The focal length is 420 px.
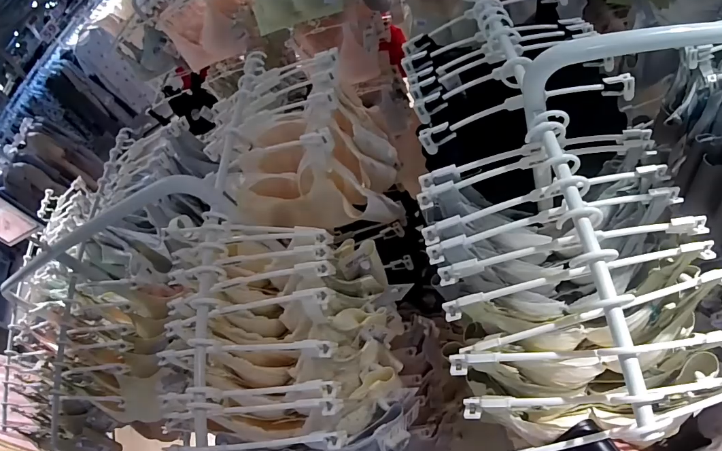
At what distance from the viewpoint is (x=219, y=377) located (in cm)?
55.4

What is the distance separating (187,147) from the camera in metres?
0.815

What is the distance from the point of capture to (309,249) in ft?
1.632

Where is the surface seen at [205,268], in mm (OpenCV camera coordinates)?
(-185, 46, 466)

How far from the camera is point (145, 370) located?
63.6 centimetres

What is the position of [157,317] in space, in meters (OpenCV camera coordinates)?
(-0.383, 0.153, 0.692)

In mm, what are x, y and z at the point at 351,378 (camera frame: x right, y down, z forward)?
(-18, 192, 511)

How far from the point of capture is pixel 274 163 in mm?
795

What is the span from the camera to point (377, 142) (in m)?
0.751

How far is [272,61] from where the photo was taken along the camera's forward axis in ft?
5.273

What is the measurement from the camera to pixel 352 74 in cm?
136.1

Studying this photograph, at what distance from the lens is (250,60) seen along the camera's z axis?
66.4cm
